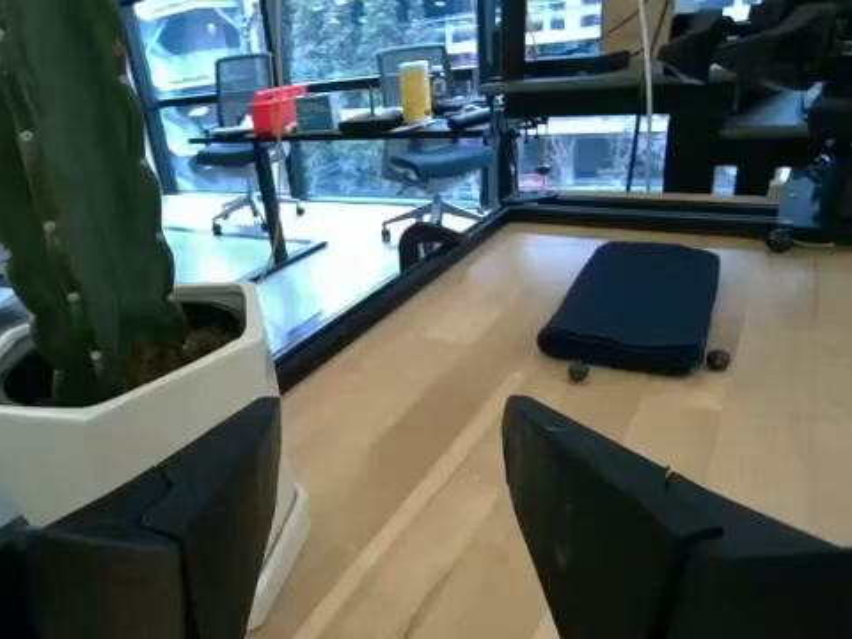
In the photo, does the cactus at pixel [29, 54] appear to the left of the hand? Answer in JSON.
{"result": true}

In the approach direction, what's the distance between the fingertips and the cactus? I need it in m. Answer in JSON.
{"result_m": 0.115}

